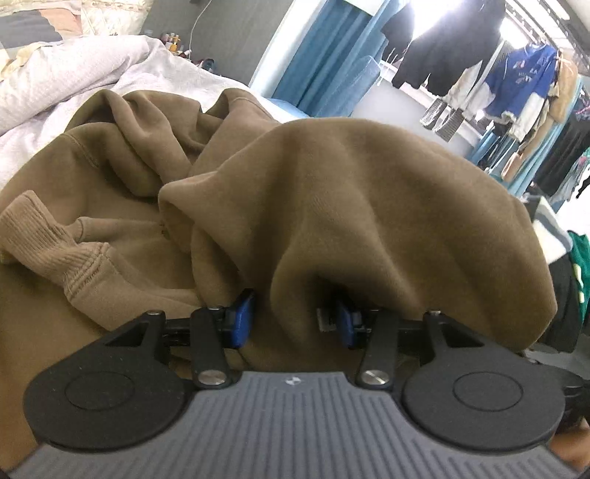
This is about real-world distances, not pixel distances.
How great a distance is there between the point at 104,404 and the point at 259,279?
3.79 inches

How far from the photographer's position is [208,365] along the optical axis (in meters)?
0.064

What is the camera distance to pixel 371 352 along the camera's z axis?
0.071 meters

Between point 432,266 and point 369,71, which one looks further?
point 369,71

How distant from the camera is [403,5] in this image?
1416 mm

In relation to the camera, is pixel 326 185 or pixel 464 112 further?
pixel 464 112

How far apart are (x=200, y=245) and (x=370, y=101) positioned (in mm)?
2299

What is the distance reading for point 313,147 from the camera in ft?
0.395

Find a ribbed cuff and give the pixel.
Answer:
(48,240)

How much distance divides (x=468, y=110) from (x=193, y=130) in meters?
1.756

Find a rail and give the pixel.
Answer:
(538, 24)

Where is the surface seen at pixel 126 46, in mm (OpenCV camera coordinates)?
(-362, -385, 396)

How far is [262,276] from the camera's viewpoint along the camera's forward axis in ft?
0.435

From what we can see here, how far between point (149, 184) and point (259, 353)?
7.11 inches

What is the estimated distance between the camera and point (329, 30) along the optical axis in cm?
175.6

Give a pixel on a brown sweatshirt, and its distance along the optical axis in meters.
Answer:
(369, 206), 0.115 meters

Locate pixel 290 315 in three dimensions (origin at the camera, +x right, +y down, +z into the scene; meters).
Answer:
(-0.003, 0.039, 0.118)

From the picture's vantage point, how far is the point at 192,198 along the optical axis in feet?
0.432

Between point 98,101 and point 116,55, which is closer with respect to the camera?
point 98,101

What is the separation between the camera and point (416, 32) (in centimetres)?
135.2
